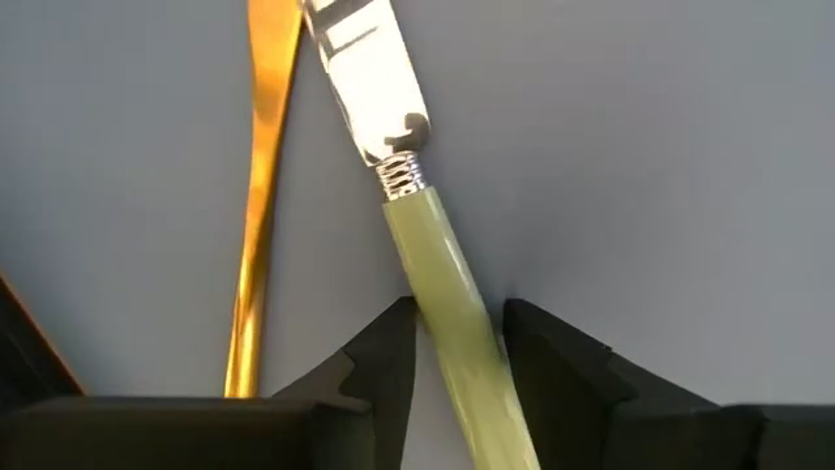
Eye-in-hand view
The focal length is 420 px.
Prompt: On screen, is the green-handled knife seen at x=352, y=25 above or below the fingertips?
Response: above

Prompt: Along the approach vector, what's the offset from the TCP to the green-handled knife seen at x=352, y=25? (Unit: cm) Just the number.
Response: 0.7

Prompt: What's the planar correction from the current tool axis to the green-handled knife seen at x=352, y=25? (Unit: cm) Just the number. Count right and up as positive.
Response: [-2.5, 6.8]

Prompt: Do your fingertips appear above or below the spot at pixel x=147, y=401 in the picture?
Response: above

